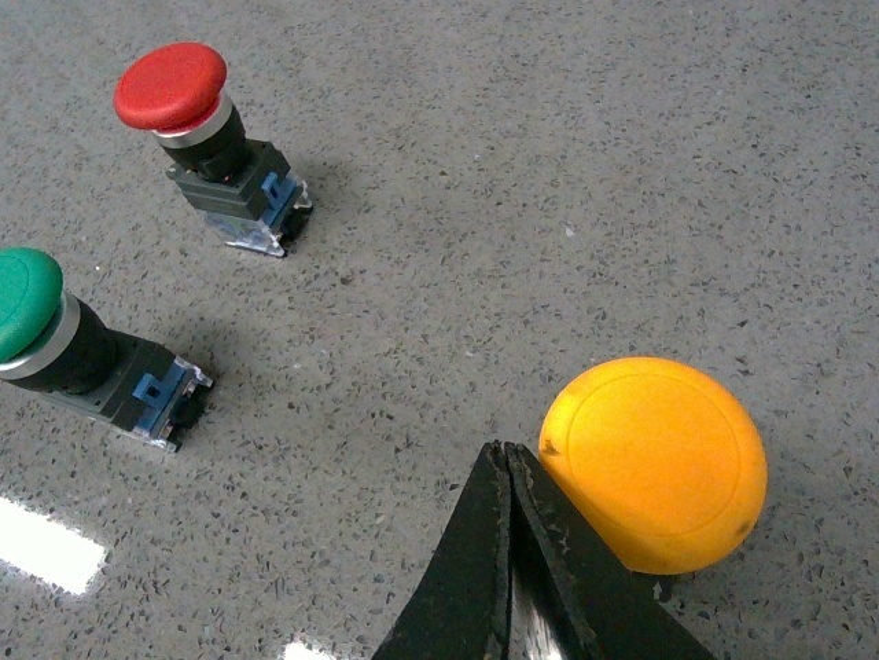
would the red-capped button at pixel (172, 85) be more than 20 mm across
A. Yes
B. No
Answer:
A.
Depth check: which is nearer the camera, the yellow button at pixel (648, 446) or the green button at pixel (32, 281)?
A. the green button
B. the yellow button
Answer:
B.
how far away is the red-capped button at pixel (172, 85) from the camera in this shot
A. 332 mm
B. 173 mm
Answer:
B.
